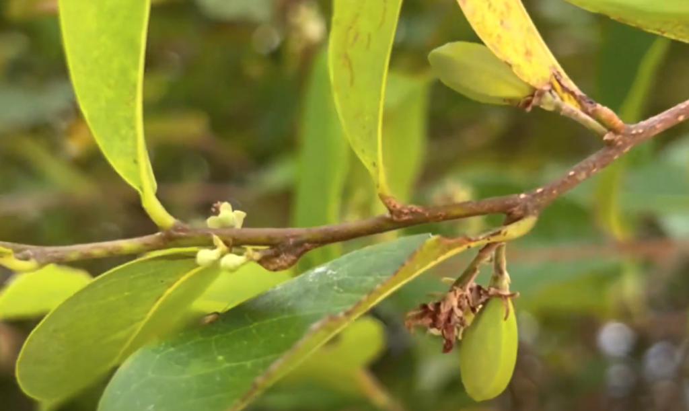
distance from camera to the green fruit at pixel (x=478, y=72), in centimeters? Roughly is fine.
20 cm
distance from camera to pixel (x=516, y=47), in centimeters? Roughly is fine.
20 cm
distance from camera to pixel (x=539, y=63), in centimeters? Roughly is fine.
20 cm
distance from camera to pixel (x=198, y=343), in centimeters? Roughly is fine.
20 cm
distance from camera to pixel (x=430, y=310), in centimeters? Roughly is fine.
20 cm
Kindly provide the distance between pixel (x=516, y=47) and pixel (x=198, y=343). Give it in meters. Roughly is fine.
0.07 m
